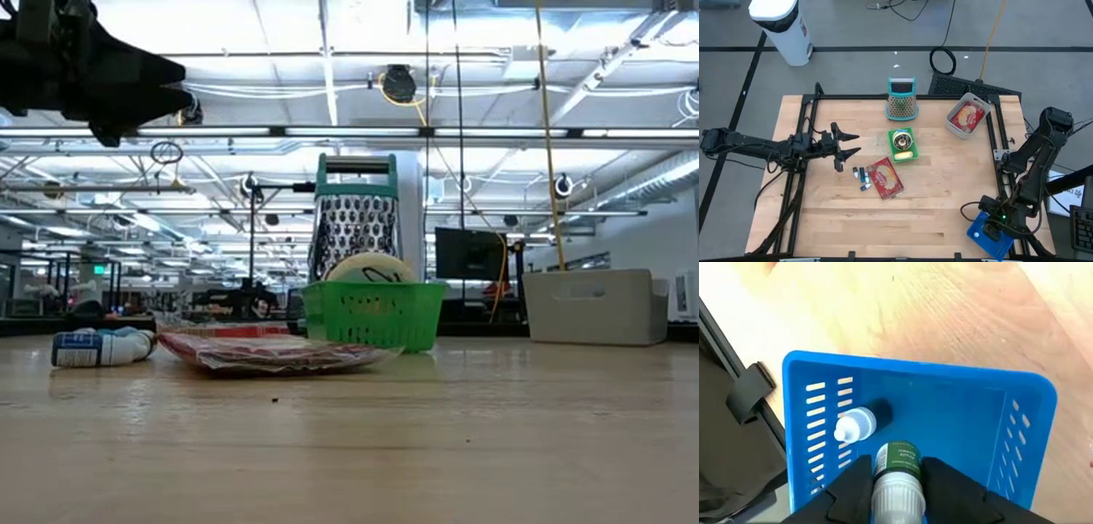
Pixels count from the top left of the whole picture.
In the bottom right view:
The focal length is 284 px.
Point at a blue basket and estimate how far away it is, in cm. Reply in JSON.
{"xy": [981, 416], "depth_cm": 15.6}
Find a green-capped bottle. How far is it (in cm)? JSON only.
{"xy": [894, 488], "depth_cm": 8.6}
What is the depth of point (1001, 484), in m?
0.140
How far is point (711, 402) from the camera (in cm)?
48.9
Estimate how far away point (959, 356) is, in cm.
15.2
